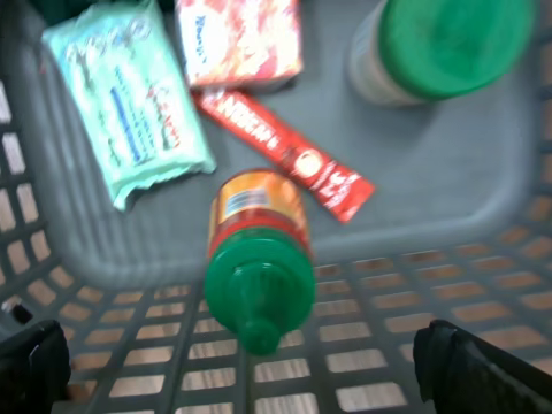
right shift needed to reach the packet at (112, 51)?
A. No
B. Yes
A
To point directly at the packet at (112, 51), which way does the arm need to shift in the wrist camera view, upward or downward?
A. down
B. up
B
Along the gripper's pointing direction, would the packet at (112, 51) lie beyond a 20 in advance?
A. Yes
B. No
B
